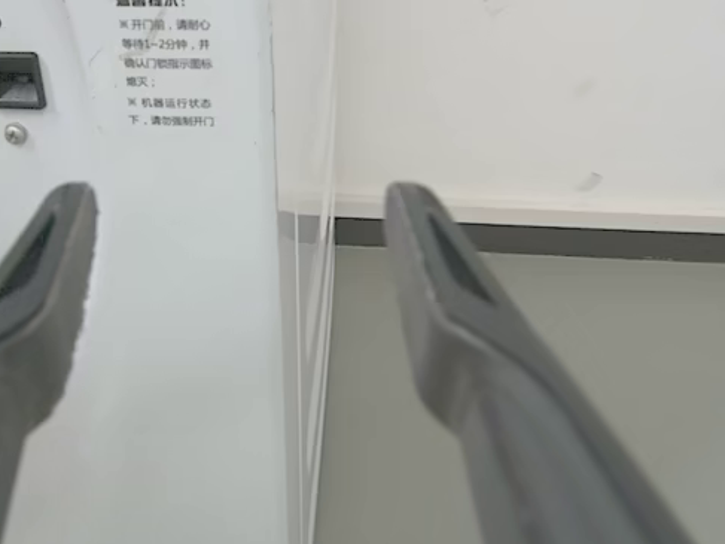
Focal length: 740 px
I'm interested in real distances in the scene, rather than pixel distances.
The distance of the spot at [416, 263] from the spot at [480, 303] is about 0.4 inches.
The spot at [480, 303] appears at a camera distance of 3.6 inches.
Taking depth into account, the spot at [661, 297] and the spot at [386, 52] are 16.9 inches apart.
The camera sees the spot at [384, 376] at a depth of 32.2 inches.
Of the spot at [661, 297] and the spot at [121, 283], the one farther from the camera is the spot at [661, 297].
